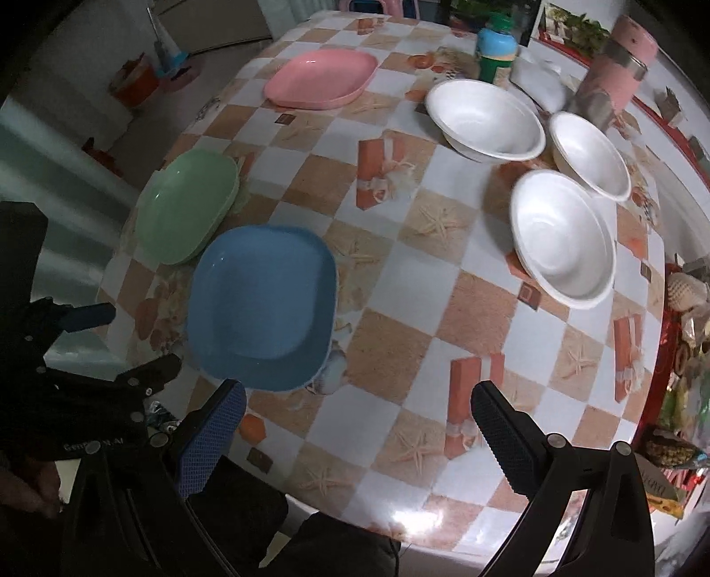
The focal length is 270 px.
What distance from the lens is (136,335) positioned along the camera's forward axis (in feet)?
0.815

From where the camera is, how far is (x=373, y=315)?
0.227m

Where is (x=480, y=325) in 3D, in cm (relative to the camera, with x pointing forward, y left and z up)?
(21.6, -10.4, -1.9)

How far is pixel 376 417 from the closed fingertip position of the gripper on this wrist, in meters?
0.103

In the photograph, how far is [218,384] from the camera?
9.07 inches

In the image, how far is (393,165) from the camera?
249 millimetres

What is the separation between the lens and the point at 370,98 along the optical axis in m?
0.270

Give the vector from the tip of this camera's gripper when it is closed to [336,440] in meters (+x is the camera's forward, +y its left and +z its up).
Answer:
(0.083, 0.020, -0.081)

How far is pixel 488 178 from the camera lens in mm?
237

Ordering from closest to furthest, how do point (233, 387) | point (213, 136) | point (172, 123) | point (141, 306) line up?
1. point (233, 387)
2. point (141, 306)
3. point (213, 136)
4. point (172, 123)

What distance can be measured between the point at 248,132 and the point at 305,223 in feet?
0.568

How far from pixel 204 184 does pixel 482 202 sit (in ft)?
0.994

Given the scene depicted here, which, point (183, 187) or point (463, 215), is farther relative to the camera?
point (183, 187)

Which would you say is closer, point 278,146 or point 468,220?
point 468,220

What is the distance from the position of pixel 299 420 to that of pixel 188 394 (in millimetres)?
123

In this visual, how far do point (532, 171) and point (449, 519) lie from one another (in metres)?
0.326

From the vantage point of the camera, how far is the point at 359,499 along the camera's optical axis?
7.88 inches

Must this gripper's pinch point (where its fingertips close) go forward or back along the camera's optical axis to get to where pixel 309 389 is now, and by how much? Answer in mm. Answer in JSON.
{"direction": "forward", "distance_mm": 93}

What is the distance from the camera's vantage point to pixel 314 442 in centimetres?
21.4

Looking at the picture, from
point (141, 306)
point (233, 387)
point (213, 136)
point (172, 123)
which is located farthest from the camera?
point (172, 123)

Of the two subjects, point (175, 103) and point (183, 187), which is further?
point (175, 103)

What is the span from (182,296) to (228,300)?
0.215ft

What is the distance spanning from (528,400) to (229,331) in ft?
0.926

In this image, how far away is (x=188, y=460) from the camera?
0.061 m

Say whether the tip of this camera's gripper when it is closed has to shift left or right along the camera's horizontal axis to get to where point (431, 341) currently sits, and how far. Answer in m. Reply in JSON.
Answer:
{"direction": "right", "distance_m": 0.060}

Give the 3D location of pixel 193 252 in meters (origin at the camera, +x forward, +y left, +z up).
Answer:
(0.232, 0.162, 0.050)

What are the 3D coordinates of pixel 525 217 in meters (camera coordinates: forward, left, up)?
(0.212, -0.157, 0.081)
